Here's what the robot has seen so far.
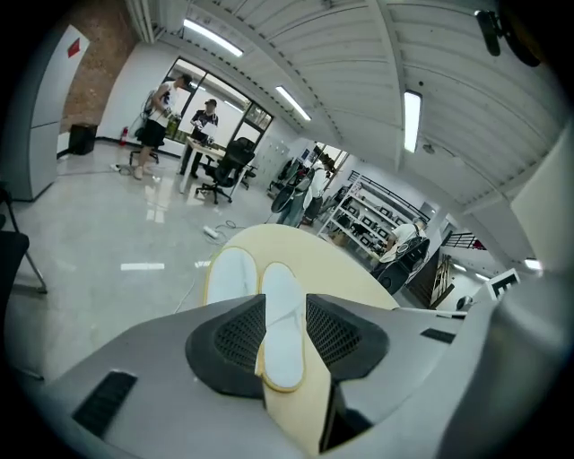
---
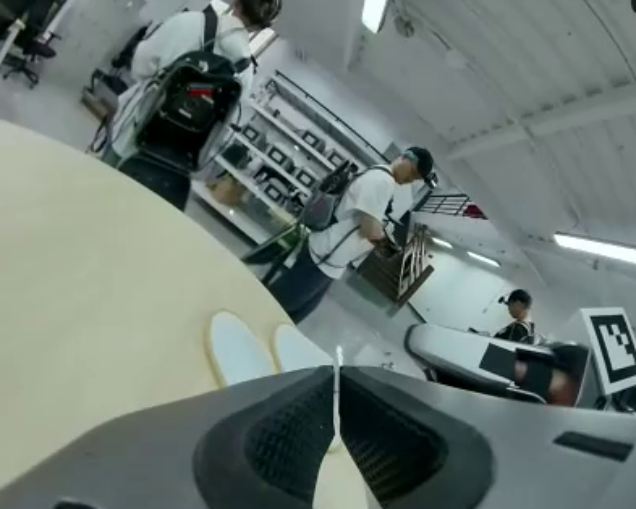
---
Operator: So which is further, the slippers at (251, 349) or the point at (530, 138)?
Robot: point at (530, 138)
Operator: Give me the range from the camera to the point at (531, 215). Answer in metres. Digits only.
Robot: 2.82
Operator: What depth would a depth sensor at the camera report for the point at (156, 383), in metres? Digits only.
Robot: 0.26
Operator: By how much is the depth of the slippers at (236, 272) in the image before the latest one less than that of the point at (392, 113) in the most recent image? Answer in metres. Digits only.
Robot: 2.92
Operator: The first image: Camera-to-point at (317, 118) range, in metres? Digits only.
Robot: 3.34
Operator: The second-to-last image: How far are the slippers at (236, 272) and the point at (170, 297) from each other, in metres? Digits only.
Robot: 0.91
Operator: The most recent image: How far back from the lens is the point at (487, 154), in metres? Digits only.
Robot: 2.60
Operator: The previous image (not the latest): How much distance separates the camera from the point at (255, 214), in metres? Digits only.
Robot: 2.68
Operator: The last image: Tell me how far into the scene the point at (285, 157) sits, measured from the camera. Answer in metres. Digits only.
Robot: 2.93
